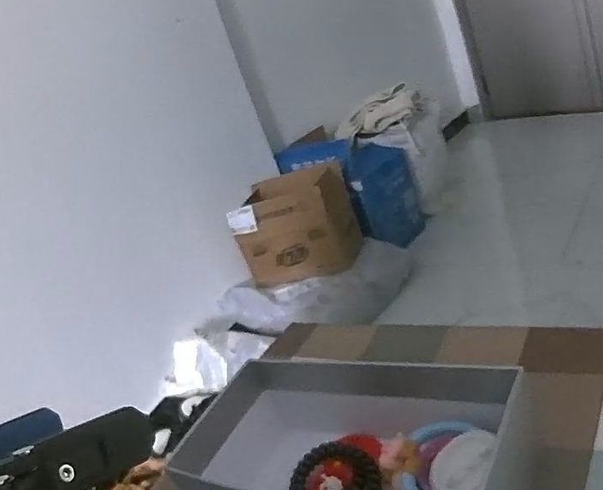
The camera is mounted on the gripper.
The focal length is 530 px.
Query: between the spot at (208,410) and the spot at (478,8) which is further from camera
Return JSON.
Result: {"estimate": "spot at (478,8)"}
Query: between the spot at (595,293) and the spot at (199,29) which is further from camera
Return JSON.
Result: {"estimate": "spot at (199,29)"}
Query: In this picture, how far from the camera is the spot at (100,387) in inches? Return JSON.
Result: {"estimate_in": 42.8}
Query: Guess how far the spot at (172,337) is from the lens. Report lengths in inches. Return JSON.
Result: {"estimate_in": 48.5}
Query: How far does the spot at (110,315) lie from the point of view of this shot in inches? Return JSON.
Result: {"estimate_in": 44.2}
